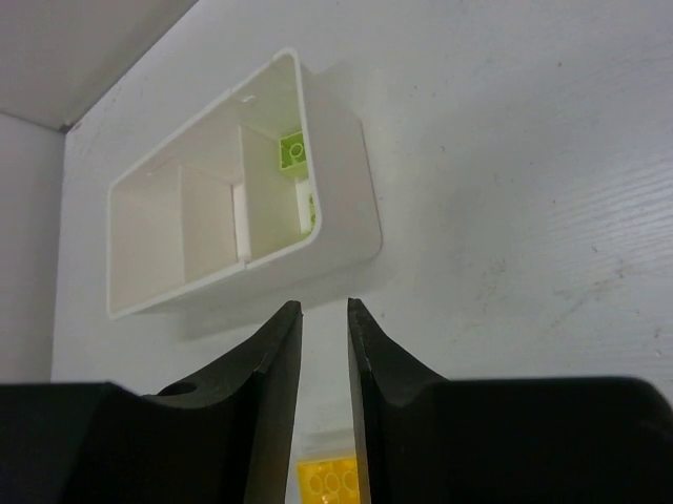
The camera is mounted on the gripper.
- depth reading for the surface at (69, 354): 64.8cm
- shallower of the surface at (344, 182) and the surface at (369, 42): the surface at (344, 182)
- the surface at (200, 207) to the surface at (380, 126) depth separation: 5.6cm
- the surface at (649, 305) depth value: 21.4cm
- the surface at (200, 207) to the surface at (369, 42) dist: 21.2cm
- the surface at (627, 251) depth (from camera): 22.3cm
